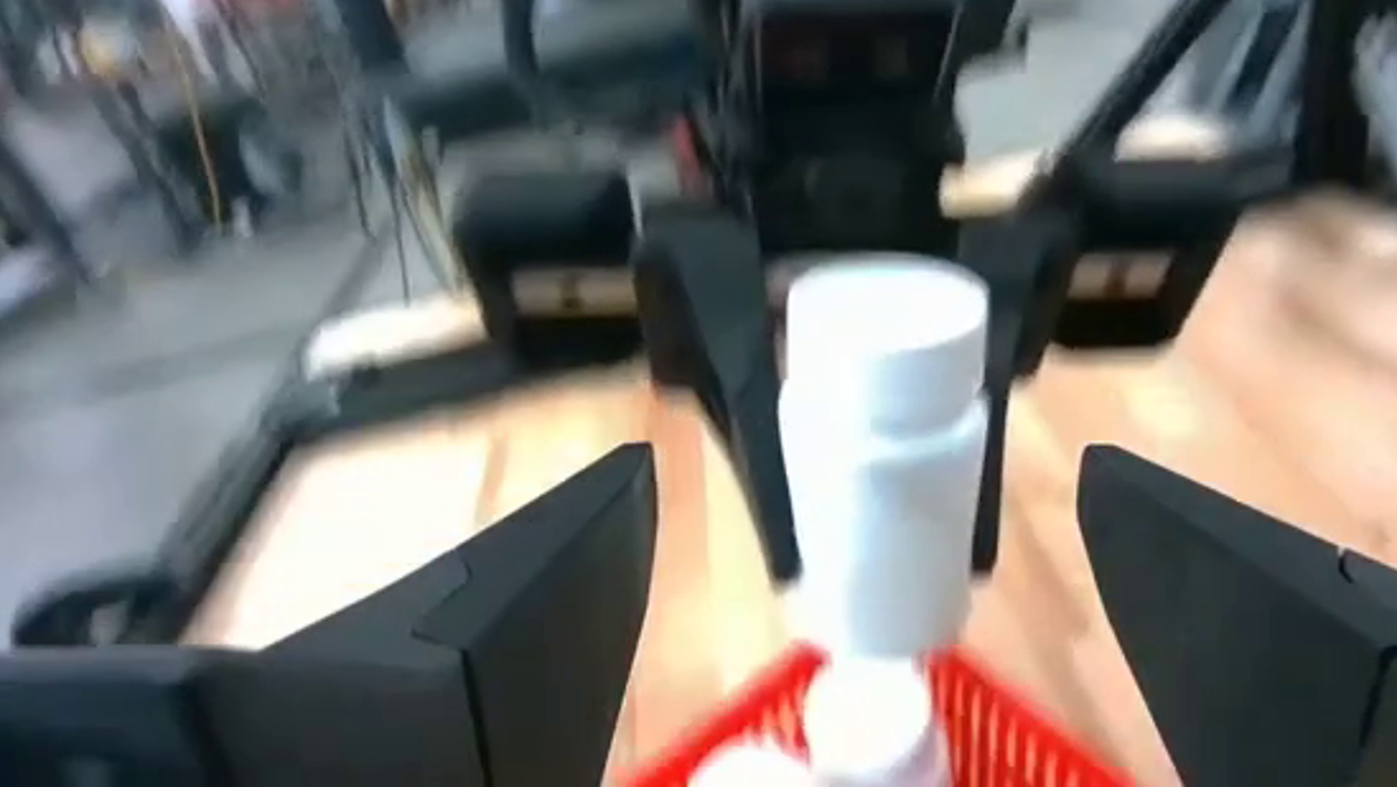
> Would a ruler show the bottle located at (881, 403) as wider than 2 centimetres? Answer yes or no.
Yes
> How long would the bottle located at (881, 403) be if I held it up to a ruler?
7.7 centimetres
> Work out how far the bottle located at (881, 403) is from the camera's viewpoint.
13.3 centimetres
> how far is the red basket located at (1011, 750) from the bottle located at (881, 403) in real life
15.9 centimetres
